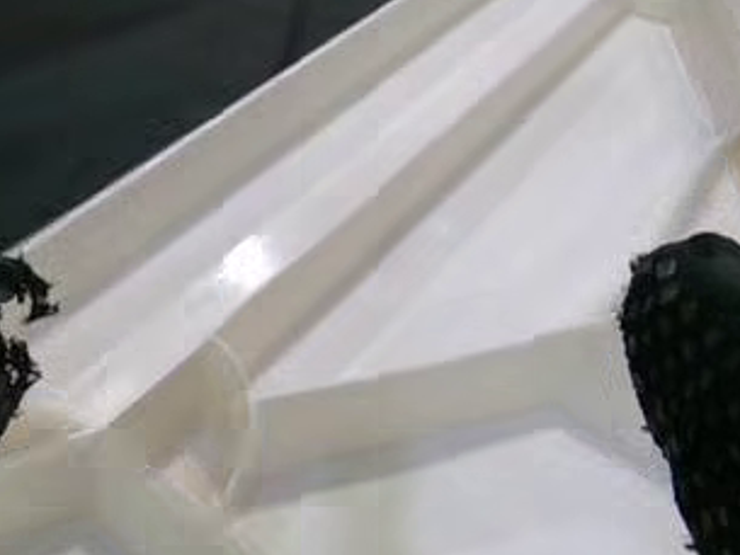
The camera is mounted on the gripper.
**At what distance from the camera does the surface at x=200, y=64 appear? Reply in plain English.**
Its depth is about 347 mm.

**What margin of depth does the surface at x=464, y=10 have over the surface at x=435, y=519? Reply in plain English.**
Just about 153 mm.

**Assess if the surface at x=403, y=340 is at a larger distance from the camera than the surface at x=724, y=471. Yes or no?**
Yes

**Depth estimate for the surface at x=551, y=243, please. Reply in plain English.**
It's roughly 275 mm from the lens.

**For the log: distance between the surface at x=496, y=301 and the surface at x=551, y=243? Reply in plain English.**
About 33 mm, straight-line.

